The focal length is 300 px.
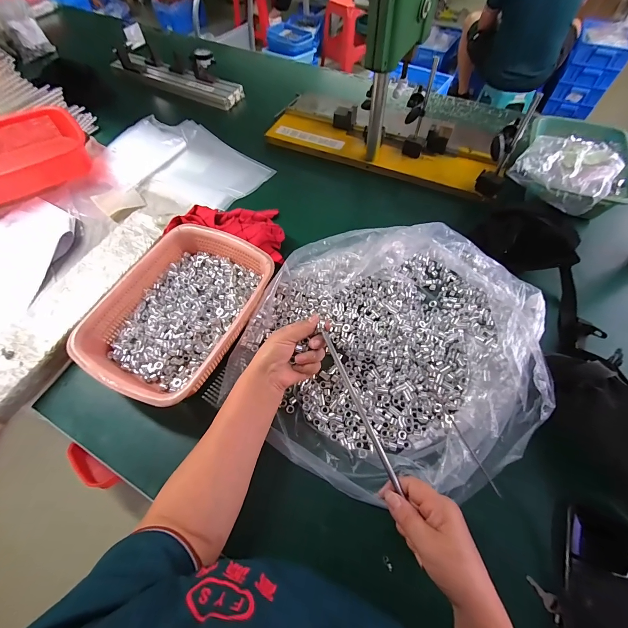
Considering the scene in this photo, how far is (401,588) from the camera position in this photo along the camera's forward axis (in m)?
0.349

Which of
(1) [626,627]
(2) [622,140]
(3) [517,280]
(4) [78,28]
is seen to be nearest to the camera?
(1) [626,627]

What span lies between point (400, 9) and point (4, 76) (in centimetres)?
102.3

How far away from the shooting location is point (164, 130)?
2.620 feet

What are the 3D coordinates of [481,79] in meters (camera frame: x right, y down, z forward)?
(1.010, -1.411, 1.800)

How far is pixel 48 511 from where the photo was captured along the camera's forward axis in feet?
3.821

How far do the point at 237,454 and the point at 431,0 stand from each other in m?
0.796

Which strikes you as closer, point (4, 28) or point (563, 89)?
point (4, 28)

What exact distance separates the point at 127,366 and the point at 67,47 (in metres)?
1.636

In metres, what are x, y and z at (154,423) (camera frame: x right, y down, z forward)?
(-0.242, 0.166, 0.454)

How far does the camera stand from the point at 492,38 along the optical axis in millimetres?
1616

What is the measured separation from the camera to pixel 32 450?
1.140m

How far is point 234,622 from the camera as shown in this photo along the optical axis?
205mm

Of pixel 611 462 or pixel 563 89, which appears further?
pixel 563 89

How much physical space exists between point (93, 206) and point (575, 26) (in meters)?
2.280

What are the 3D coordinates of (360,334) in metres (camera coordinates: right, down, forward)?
(0.080, 0.034, 0.511)

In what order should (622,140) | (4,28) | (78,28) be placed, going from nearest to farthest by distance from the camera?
(622,140), (4,28), (78,28)

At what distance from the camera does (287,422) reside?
1.461ft

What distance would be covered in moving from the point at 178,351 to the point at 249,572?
326 millimetres

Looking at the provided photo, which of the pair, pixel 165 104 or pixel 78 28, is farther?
pixel 78 28

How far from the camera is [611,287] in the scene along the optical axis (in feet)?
1.909

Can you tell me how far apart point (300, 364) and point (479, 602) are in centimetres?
29.9

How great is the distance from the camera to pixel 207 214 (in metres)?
0.627
